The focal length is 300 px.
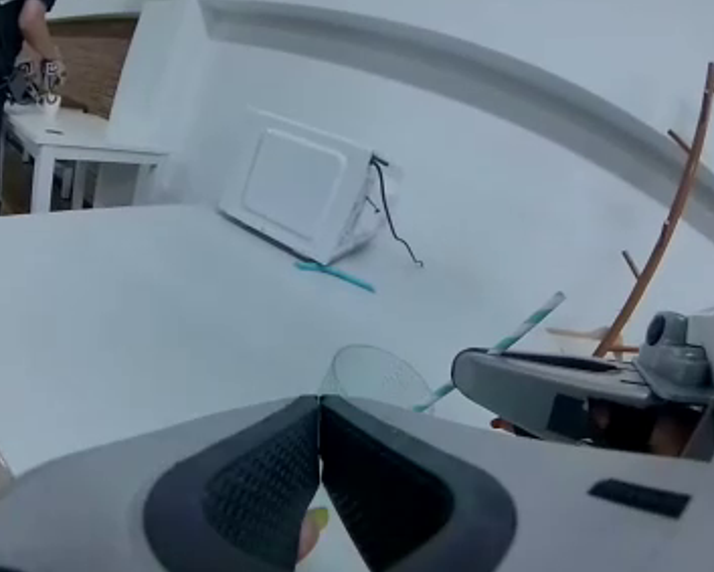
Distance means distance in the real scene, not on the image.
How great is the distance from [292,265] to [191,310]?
0.858 ft

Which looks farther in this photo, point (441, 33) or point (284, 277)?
point (441, 33)

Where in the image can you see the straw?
[532,322]

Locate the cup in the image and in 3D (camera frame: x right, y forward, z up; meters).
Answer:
[375, 376], at (0.014, 0.229, -0.069)

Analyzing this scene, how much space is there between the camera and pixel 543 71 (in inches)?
28.97

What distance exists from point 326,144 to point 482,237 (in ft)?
2.38

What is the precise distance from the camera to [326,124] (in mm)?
1075

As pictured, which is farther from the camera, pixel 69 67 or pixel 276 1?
pixel 69 67

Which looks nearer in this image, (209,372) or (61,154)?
(209,372)

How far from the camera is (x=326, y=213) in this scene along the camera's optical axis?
1.807 feet

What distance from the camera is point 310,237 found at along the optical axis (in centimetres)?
57.1

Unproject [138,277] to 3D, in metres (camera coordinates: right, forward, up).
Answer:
(-0.268, 0.321, 0.004)

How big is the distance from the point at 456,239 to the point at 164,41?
1.57m

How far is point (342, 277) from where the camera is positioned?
2.002 ft

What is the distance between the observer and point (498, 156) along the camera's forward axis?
3.145 ft

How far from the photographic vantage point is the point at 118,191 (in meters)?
1.28

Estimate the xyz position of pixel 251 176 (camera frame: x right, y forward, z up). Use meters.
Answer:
(-0.214, 0.574, 0.224)

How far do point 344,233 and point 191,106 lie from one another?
1.25 meters

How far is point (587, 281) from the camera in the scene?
977 millimetres
